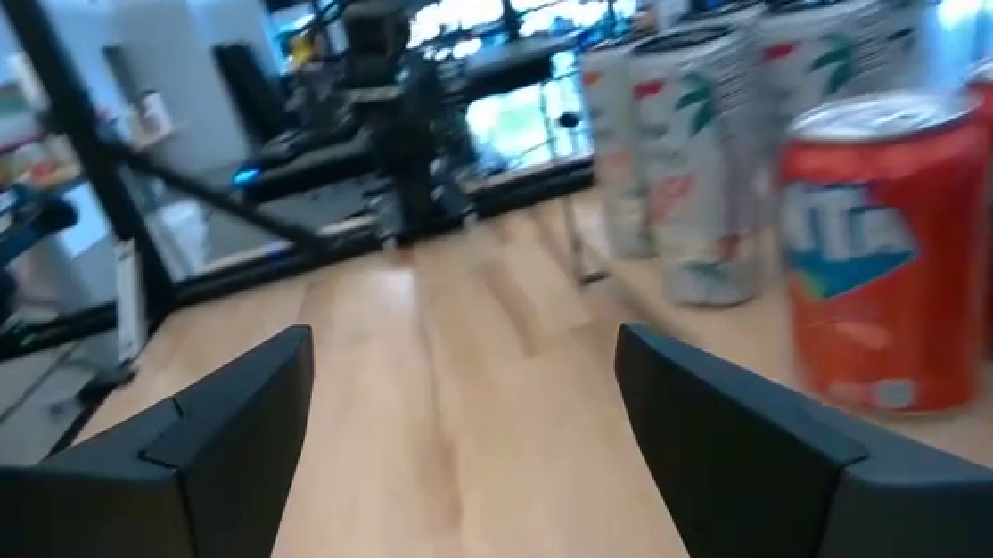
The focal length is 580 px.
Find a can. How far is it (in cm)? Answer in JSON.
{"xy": [888, 150], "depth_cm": 19.9}
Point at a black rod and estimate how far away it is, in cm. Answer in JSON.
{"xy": [24, 25], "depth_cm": 60.4}
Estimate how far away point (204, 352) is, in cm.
61.8
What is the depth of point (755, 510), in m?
0.07
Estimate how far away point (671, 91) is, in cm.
30.0
